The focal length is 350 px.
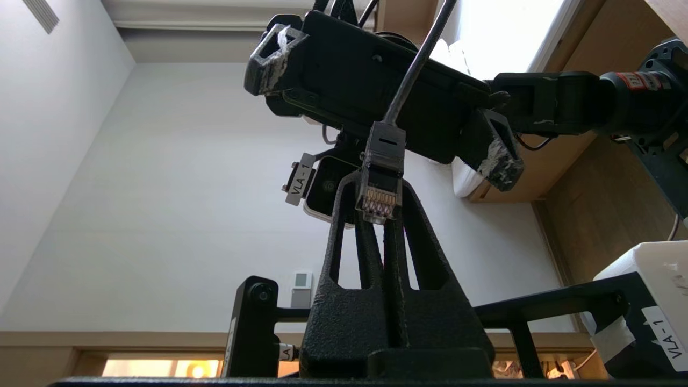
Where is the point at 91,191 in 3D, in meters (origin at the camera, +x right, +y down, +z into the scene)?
(-1.368, -0.017, 1.881)

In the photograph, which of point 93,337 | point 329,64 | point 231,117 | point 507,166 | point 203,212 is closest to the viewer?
point 507,166

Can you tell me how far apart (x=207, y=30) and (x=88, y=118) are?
0.942 m

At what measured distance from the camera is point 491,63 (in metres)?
1.440

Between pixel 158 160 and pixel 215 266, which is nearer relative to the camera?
pixel 215 266

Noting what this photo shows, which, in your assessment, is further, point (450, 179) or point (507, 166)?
point (450, 179)

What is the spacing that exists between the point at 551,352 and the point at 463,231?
0.624 metres

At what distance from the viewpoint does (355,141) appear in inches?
10.09

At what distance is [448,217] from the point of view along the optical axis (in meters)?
1.770

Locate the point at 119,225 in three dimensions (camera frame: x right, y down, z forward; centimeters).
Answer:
(-114.2, 15.6, 176.4)

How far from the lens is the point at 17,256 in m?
1.609

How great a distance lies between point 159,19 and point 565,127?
262.8 cm

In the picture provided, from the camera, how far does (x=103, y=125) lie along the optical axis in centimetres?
216.4

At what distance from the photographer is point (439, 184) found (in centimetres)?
188.4

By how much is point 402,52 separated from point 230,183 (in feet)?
6.014

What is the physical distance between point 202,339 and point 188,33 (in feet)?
6.619

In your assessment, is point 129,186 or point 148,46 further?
point 148,46

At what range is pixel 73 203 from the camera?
6.025ft

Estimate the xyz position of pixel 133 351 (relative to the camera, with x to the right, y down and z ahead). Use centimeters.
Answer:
(-89.1, 66.5, 146.9)

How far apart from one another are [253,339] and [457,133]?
0.636 ft

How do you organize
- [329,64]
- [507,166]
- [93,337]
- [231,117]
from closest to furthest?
[507,166] → [329,64] → [93,337] → [231,117]

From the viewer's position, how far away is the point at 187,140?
6.871ft

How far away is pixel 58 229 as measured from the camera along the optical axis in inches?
69.00
